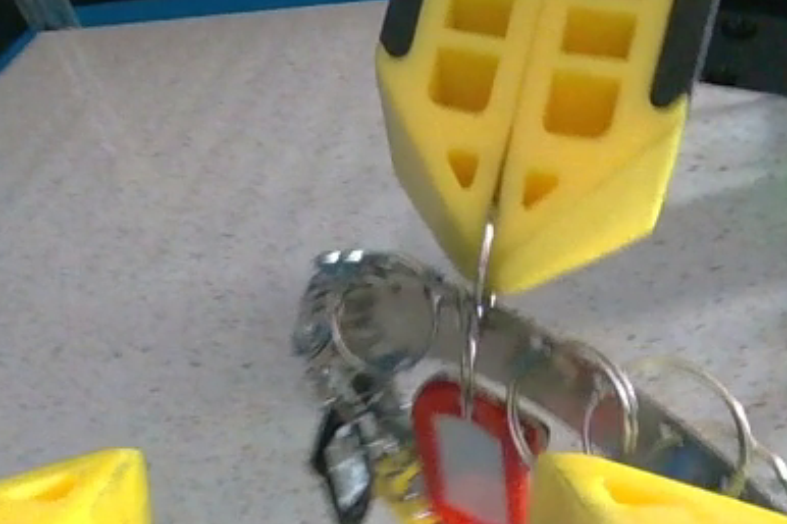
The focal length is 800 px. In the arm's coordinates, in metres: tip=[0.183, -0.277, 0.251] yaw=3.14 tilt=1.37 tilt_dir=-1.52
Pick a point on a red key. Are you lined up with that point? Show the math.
Red key: at (469, 463)
Going straight down, the gripper lands: below the picture
Offset right in the picture ≈ 0.013 m
Offset up in the picture ≈ 0.026 m
Picture right, in the arm's axes = (cos(yaw), sin(yaw)) = (cos(3.14), sin(3.14)) = (-1.000, 0.002)
Picture up, in the arm's axes = (-sin(yaw), cos(yaw)) = (-0.002, -1.000)
Move = offset right × picture right + offset up × picture up = 0.013 × (-1.000, 0.002) + 0.026 × (-0.002, -1.000) = (-0.013, -0.026) m
New position = tip + move = (0.183, -0.277) + (-0.013, -0.026) = (0.170, -0.303) m
Length of the move = √((-0.013)² + (-0.026)²) = 0.029 m
Lined up (within 0.02 m)? 0.029 ≥ 0.02, so no
